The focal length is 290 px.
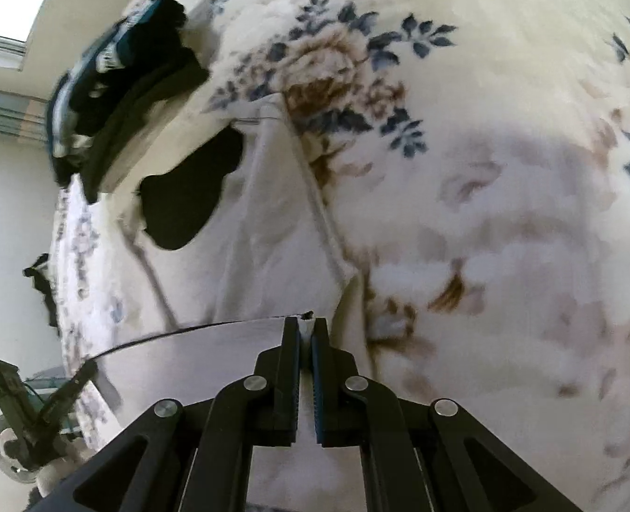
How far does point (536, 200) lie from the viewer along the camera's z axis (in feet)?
0.441

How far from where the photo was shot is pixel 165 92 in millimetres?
291

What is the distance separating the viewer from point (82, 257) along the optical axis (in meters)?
0.503

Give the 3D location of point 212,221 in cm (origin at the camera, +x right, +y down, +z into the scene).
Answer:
(-10.1, -3.4, 27.3)

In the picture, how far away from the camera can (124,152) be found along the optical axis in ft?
1.212

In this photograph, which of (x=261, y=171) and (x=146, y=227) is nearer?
(x=261, y=171)

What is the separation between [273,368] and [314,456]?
13.3 cm

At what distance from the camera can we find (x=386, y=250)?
0.611 feet

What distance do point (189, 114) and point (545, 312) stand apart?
16.29 inches

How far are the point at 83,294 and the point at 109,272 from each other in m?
0.186

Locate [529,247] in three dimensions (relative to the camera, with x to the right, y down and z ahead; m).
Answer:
(0.126, -0.004, 0.135)

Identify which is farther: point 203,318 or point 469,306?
point 203,318

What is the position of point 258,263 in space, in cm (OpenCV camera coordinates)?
(-4.1, 0.5, 21.1)

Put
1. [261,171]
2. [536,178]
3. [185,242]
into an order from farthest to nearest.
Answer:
[185,242] → [261,171] → [536,178]

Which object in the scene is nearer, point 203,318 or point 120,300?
point 203,318

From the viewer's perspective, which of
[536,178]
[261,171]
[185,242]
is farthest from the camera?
[185,242]

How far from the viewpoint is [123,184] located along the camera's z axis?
1.356 ft

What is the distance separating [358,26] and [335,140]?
0.126 metres

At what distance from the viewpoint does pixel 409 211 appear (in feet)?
0.589

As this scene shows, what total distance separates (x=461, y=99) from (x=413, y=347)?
17.2 cm

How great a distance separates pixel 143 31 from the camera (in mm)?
213

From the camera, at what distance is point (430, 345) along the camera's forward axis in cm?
16.4

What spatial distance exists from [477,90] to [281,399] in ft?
0.706
